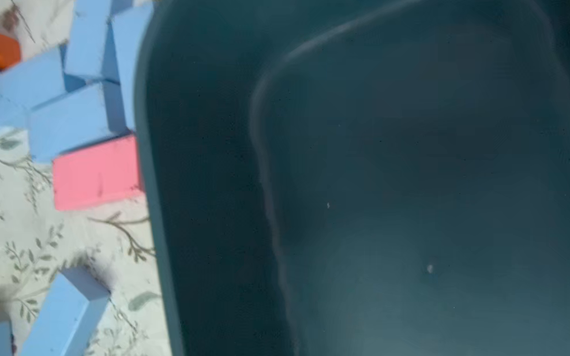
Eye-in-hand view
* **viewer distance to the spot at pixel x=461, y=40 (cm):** 16
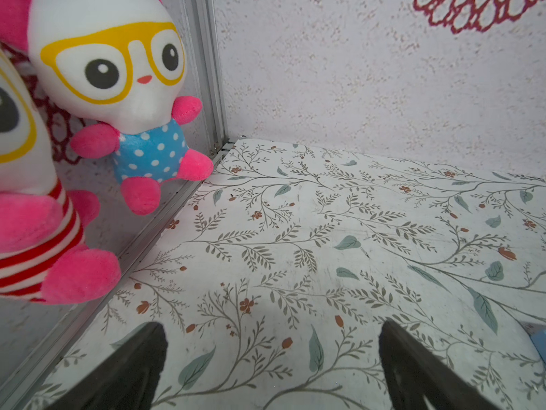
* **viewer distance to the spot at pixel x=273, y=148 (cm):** 41
